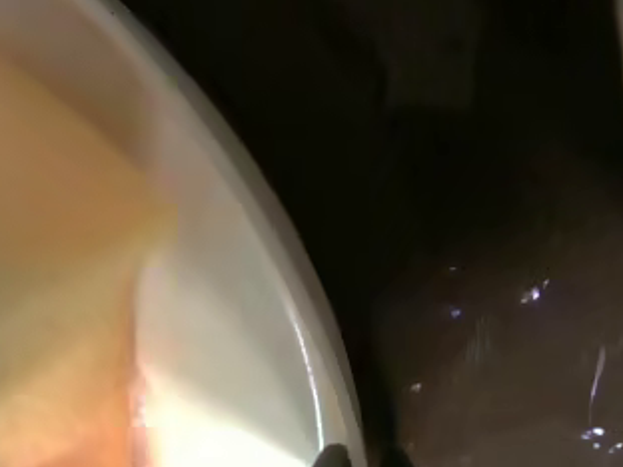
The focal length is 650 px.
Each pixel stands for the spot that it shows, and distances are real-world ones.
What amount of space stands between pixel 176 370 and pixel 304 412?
19mm

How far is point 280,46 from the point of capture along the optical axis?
82 mm

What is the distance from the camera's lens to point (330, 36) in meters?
0.079

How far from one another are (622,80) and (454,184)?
0.023 metres

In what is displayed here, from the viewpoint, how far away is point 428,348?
8.9cm

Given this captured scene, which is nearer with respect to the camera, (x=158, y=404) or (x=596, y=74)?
(x=596, y=74)

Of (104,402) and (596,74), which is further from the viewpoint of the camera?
(104,402)

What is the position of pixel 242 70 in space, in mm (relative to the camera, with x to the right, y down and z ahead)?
(-8, -20, 82)

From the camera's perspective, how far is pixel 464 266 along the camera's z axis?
8.4 cm

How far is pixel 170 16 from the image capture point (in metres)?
0.080

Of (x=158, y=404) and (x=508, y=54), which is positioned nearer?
(x=508, y=54)

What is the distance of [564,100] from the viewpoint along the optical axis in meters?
0.073

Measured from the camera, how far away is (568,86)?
7.3cm

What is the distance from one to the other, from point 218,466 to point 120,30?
0.064m

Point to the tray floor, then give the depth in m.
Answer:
(532, 344), 0.086 m

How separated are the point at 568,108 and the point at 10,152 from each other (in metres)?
0.069

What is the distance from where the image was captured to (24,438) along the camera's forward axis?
100 mm

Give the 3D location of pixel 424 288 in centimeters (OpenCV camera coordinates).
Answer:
(1.5, 0.7, 8.7)
